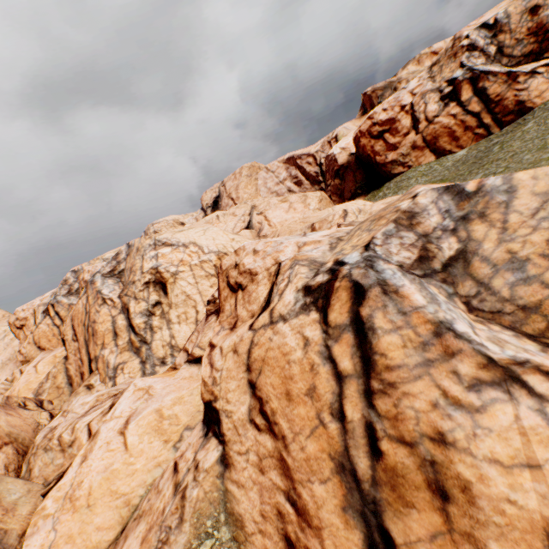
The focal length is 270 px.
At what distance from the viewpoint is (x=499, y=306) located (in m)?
5.20

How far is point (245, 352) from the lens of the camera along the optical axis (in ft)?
25.9

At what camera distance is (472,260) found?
576 centimetres

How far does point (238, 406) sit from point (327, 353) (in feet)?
10.6

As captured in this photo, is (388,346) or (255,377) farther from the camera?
(255,377)

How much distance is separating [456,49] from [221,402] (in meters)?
51.0

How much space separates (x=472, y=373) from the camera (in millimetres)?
4336

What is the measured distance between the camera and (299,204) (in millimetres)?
40438

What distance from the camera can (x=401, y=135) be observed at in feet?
136

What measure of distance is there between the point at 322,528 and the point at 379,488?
5.94 ft

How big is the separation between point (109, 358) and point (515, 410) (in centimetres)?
2536

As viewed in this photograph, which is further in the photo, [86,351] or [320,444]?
[86,351]

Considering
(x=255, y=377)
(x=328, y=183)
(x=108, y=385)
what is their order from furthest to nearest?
(x=328, y=183) > (x=108, y=385) > (x=255, y=377)

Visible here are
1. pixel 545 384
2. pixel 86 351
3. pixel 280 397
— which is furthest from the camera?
pixel 86 351

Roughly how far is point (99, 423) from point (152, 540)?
247 inches

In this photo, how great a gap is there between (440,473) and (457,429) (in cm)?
73

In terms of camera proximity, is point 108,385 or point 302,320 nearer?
point 302,320

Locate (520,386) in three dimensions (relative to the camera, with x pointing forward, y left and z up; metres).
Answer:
(4.04, -3.61, -1.65)

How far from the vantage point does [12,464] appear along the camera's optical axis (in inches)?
483

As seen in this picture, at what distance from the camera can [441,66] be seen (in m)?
38.1

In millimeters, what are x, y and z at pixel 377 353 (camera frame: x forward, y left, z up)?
(5250, -1977, -1518)

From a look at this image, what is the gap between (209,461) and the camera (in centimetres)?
764

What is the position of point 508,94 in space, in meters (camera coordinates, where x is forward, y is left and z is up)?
(32.81, -27.94, 21.48)
